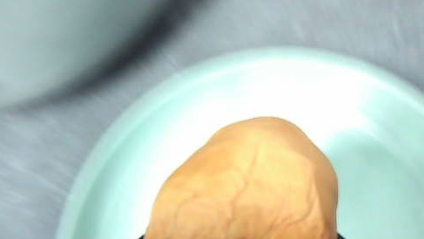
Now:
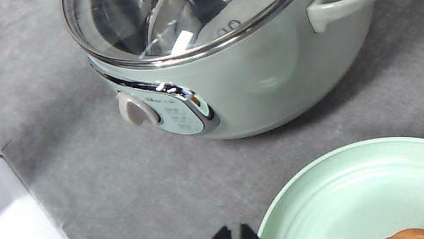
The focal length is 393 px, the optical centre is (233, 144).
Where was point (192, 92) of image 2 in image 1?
out of view
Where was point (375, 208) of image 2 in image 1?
hidden
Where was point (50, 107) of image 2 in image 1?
out of view
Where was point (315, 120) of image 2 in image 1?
[141, 59]
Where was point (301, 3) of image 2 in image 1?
out of view
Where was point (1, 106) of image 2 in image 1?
out of view
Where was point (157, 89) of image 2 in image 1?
out of view
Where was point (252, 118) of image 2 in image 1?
[26, 59]
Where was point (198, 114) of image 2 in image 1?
out of view
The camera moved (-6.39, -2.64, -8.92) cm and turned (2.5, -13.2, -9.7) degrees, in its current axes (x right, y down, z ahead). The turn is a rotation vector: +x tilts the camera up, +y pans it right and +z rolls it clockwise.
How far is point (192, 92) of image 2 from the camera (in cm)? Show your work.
In image 1: out of view, so can't triangulate
Estimated depth ≈ 28.2 cm
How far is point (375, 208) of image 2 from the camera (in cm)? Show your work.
In image 1: hidden, so can't triangulate
Estimated depth ≈ 29.5 cm
